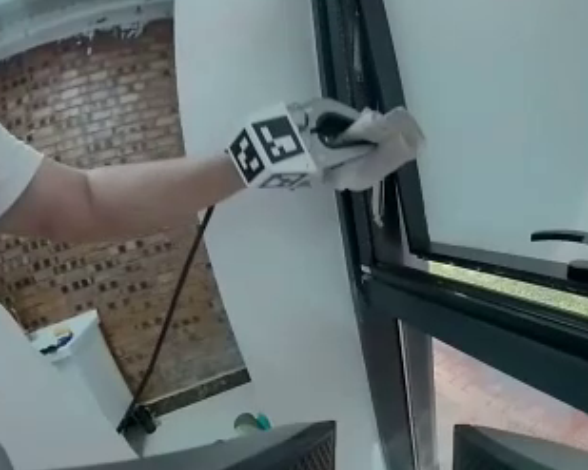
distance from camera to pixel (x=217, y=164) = 39.8 cm.
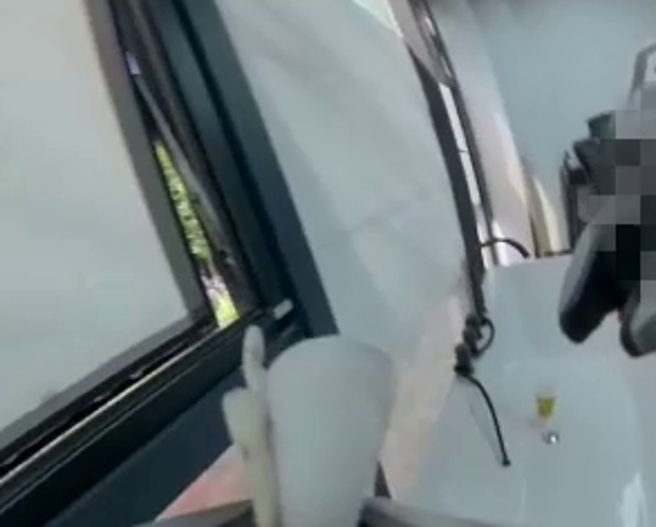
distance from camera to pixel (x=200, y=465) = 27.0 cm.
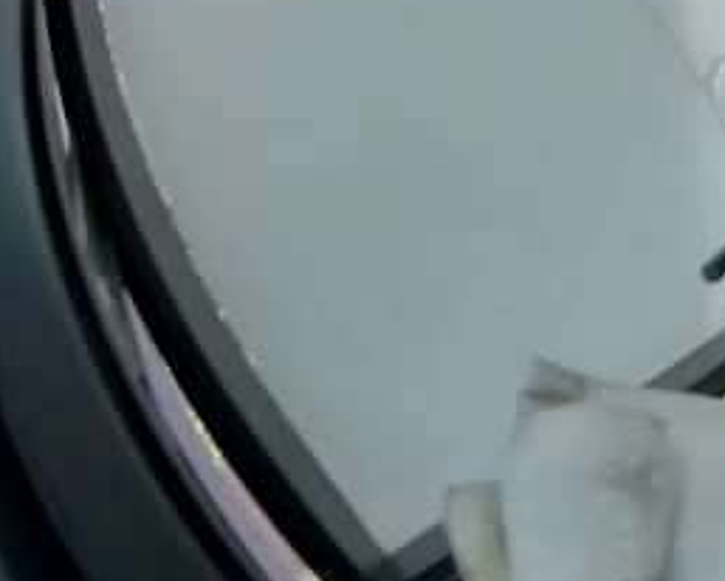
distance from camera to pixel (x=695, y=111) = 26.1 cm.
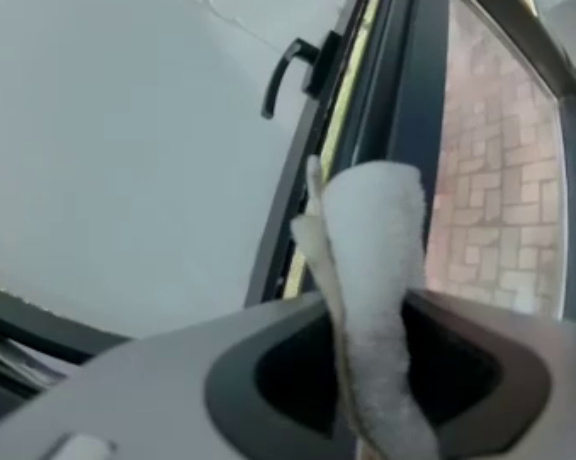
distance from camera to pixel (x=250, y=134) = 29.8 cm.
